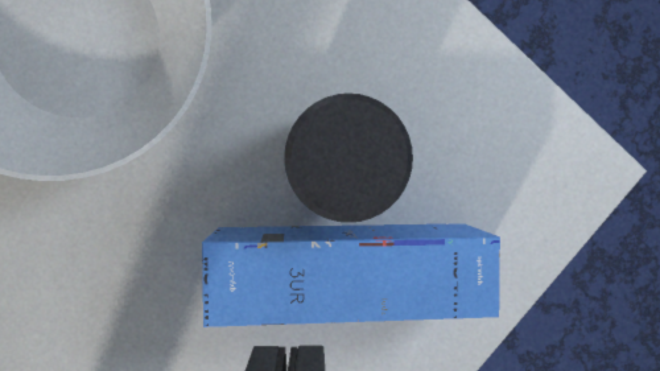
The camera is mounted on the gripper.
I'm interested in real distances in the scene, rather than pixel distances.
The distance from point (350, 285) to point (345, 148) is 94 mm.
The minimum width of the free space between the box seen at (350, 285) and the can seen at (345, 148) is 14 mm.
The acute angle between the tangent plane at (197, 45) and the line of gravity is 37°.
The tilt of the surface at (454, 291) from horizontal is 0°.
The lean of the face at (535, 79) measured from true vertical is 89°.
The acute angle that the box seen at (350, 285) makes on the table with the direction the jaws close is 0°.
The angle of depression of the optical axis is 85°.
